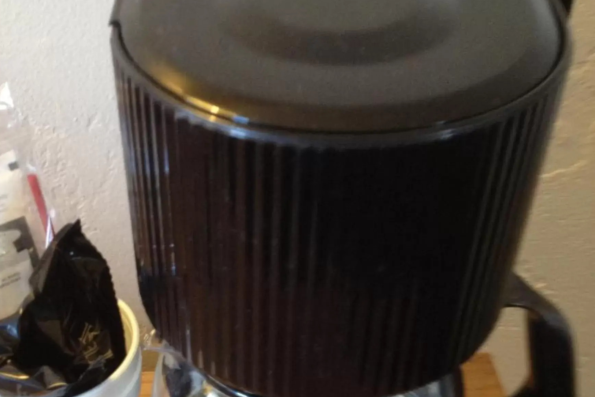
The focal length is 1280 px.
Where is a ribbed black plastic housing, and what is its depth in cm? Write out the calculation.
Location: (324, 242)
Edges: (136, 239), (518, 242)
Size in pixels = √((518 - 136)² + (242 - 239)²) = 382 px
True size ≈ 13.0 cm
Distance from the camera = focal length · true size / size in pixels = 1280 · 13.0 / 382 = 43.6 cm
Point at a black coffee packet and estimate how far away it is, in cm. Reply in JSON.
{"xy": [55, 329], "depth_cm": 57.0}
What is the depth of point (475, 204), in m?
0.426
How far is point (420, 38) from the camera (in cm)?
41.9
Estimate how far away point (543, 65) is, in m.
0.422
